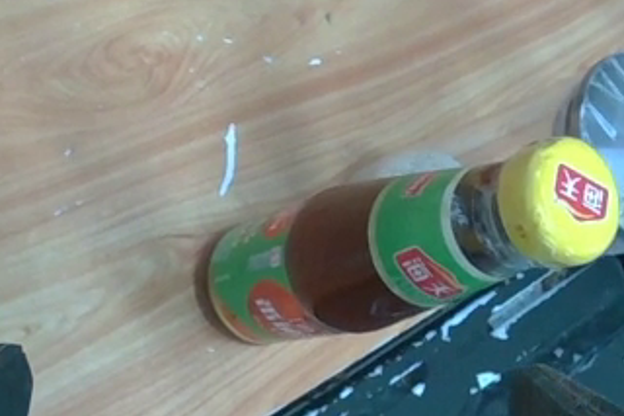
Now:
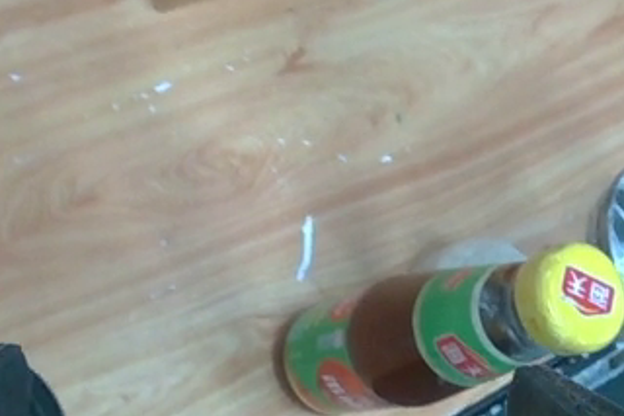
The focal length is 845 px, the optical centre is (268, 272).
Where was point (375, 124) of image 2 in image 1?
[303, 22]
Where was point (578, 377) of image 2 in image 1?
[512, 300]
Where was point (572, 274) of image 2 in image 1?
[565, 173]
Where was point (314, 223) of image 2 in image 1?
[238, 132]
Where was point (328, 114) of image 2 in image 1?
[252, 9]
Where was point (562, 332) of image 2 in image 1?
[553, 241]
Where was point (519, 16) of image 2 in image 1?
out of view
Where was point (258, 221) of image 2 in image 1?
[175, 129]
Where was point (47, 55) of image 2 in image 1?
out of view
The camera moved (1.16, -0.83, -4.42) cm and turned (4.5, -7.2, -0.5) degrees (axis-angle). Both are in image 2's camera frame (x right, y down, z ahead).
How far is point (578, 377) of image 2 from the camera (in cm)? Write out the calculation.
Match in image 1: (512, 300)
Lens distortion: small
Without the rotation = (512, 300) rotated by (-4.5, 7.2, 0.5) degrees = (633, 372)
Shift in x = 633 - 578 = 55 px
Pixels from centre = 633 - 268 = 365 px
Depth = (focal length · move right - pixels from centre · move ahead) / shift = (845 · 1.16 - 365 · (-4.42)) / 55 = (980.2 - (-1613.3)) / 55 = 2593.5 / 55 = 47.2 cm
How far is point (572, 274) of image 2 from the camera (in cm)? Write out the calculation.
Match in image 1: (565, 173)
Lens distortion: small
Without the rotation = (565, 173) rotated by (-4.5, 7.2, 0.5) degrees = (689, 240)
Shift in x = 689 - 572 = 117 px
Pixels from centre = 689 - 268 = 421 px
Depth = (focal length · move right - pixels from centre · move ahead) / shift = (845 · 1.16 - 421 · (-4.42)) / 117 = (980.2 - (-1860.82)) / 117 = 2841.02 / 117 = 24.3 cm
